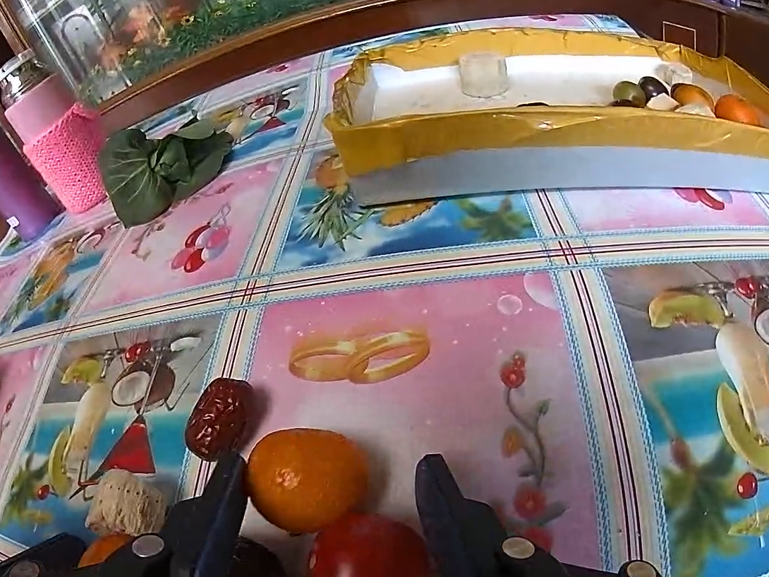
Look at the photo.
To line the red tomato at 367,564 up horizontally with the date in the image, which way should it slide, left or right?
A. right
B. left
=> B. left
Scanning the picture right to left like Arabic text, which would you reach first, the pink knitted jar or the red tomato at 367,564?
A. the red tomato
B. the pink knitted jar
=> A. the red tomato
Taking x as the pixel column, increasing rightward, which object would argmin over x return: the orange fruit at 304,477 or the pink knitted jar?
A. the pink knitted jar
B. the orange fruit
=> A. the pink knitted jar
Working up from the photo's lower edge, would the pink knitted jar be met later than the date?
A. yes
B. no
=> A. yes
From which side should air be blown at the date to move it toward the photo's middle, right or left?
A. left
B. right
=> A. left
